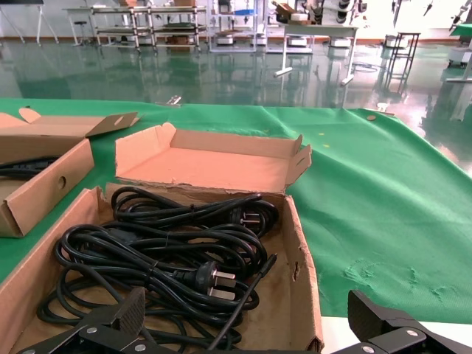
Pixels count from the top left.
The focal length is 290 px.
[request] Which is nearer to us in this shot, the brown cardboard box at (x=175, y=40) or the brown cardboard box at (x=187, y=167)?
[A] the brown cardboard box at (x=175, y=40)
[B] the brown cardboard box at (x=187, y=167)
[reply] B
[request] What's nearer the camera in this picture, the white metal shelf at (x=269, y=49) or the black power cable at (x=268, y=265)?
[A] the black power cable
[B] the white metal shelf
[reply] A
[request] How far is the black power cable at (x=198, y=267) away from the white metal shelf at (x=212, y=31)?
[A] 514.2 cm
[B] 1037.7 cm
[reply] A
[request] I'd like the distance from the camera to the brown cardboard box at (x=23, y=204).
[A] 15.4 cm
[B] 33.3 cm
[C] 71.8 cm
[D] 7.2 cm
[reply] B
